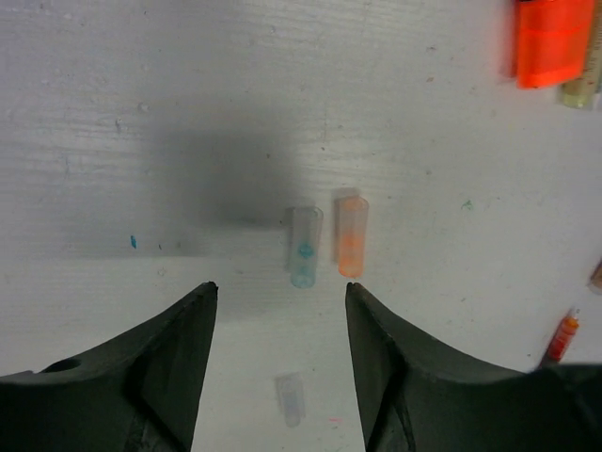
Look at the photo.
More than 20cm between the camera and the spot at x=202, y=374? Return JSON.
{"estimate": false}
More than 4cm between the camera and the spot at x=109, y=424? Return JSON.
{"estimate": true}
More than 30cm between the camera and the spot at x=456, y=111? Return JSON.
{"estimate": false}
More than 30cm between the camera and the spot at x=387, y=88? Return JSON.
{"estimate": false}
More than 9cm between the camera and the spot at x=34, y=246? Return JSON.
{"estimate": true}
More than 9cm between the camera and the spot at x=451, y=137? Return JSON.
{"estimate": true}
